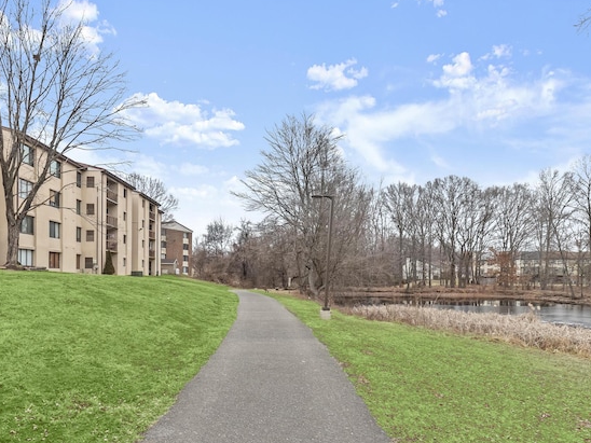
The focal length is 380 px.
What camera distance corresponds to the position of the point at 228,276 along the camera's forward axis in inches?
2537

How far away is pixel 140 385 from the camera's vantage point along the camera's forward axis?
19.7 feet

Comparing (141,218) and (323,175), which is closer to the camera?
(323,175)

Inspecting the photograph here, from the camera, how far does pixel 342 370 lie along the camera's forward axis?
301 inches

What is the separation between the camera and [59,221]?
3092 centimetres

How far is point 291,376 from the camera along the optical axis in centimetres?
710

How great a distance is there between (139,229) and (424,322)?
134 ft

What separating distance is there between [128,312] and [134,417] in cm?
708

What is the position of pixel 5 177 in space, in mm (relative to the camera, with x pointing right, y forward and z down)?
(-12373, 15782, -1879)

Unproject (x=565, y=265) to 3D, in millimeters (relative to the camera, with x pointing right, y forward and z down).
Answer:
(34765, 50623, 5783)

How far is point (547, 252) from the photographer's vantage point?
183 feet

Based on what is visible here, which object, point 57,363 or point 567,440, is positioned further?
point 57,363

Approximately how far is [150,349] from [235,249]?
60.4 meters

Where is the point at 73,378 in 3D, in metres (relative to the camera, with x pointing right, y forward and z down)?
(-3.45, 5.70, 2.46)

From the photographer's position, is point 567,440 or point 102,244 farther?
point 102,244

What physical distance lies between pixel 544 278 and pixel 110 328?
63199 mm

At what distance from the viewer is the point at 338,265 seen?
30539 millimetres

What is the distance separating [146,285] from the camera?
2055 centimetres

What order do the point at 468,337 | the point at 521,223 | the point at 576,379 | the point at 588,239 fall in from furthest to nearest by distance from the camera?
the point at 521,223 → the point at 588,239 → the point at 468,337 → the point at 576,379

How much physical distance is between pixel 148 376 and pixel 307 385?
110 inches

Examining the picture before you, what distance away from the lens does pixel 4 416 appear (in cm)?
423

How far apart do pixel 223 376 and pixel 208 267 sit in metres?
64.8

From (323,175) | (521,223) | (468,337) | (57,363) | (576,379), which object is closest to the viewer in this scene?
(57,363)
